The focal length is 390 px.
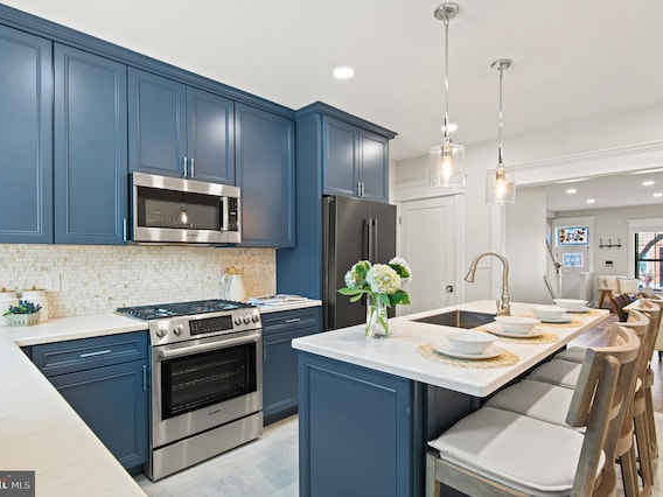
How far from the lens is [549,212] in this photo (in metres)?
10.4

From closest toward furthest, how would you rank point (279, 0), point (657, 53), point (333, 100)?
1. point (279, 0)
2. point (657, 53)
3. point (333, 100)

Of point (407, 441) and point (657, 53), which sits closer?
point (407, 441)

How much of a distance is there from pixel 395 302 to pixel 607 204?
386 inches

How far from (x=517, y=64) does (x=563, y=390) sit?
2007mm

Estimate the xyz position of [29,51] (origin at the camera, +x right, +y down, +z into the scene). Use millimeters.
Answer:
(-1652, -1076, 2124)

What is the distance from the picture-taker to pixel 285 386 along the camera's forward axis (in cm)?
299

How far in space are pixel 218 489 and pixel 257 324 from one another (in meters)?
0.98

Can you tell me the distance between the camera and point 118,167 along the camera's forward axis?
2.44 metres

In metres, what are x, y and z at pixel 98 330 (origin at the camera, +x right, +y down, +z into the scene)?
(-1.24, 0.44, 2.07)

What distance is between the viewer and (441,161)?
2.21 m

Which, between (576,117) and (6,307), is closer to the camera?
(6,307)

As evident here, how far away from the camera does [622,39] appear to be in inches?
89.1

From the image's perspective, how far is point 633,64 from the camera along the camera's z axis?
101 inches

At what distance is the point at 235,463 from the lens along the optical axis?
2.42 m

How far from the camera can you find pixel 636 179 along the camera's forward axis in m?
6.17

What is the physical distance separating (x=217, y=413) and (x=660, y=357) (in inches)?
199

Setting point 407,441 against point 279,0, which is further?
point 279,0

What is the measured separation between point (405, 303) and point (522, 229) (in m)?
4.80

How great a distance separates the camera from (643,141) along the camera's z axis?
3.29 metres

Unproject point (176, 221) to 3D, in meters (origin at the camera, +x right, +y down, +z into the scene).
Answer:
(-1.06, -0.19, 2.66)

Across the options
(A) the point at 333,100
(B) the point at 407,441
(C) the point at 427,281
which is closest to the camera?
(B) the point at 407,441

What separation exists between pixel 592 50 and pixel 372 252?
6.78 ft
